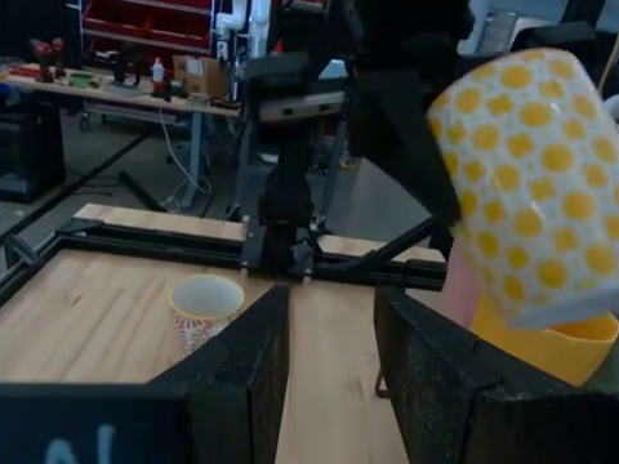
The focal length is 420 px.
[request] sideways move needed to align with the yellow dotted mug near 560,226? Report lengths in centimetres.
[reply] Estimate: 9.3 centimetres right.
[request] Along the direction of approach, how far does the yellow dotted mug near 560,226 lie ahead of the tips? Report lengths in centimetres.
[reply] 6.1 centimetres more.
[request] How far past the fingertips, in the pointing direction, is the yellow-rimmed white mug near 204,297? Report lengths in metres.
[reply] 0.339 metres more.
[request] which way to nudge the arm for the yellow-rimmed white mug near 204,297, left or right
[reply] Left, no doubt.
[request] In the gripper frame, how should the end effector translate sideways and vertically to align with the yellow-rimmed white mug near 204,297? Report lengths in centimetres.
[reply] Shift 12.5 centimetres left and 17.9 centimetres down.
